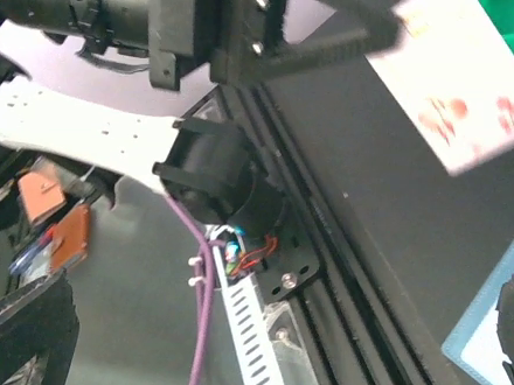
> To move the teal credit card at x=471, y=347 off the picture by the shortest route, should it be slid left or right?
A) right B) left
A
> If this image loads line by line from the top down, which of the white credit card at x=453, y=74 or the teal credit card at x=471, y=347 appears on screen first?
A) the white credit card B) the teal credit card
A
